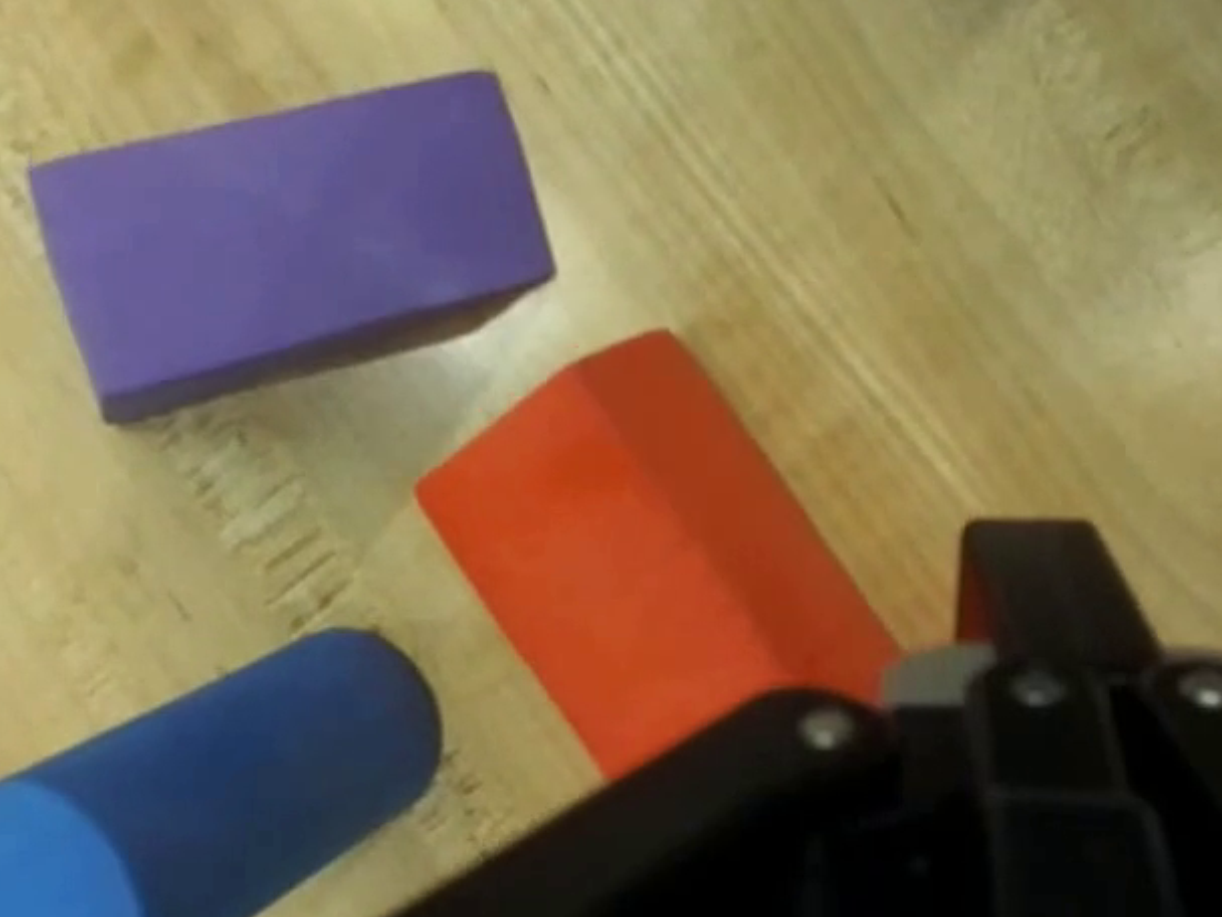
Sweeping across the picture rightward, which of the orange block at <668, 594> or the purple block at <294, 242> gets touched last?
=> the orange block
Imagine a barrier running down the left edge of the frame. Which would be nearer to it sideways, the orange block at <668, 594> or the purple block at <294, 242>?
=> the purple block
If the picture loses rows of pixels from its top, does the blue cylinder at <133, 845> outlast the purple block at <294, 242>?
=> yes
With the least rotation, the arm should get the blue cylinder at <133, 845> off the edge of the image. Should the camera yaw left or right?
=> right
